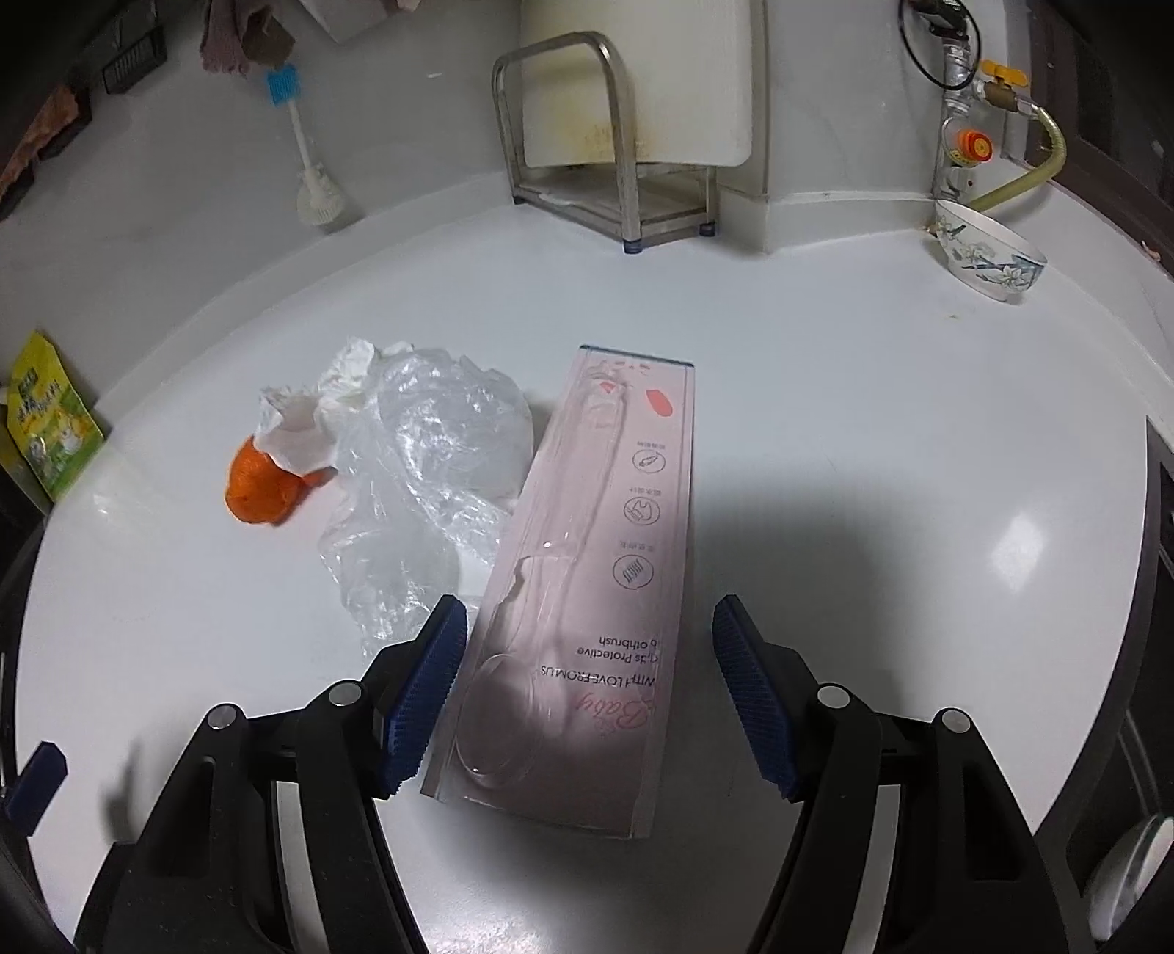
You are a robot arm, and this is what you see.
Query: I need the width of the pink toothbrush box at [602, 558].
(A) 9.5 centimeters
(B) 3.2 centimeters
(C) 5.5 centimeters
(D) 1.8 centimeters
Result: C
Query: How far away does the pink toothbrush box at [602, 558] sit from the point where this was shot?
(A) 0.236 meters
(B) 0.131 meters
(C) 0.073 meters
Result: B
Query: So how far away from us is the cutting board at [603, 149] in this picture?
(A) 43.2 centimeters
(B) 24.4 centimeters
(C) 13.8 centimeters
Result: B
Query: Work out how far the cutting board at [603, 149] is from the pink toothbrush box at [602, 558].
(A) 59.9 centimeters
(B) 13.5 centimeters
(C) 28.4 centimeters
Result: C
